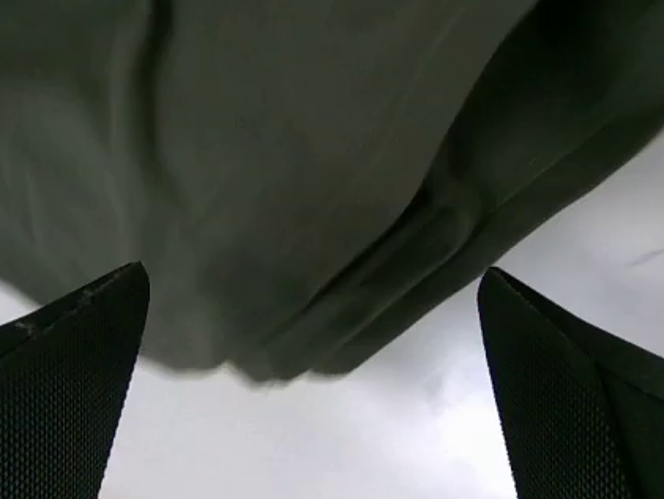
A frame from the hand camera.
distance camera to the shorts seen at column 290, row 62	7.5 inches.
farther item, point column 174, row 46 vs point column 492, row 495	Point column 492, row 495.
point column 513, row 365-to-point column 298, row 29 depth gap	2.5 inches.
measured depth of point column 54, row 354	4.1 inches.
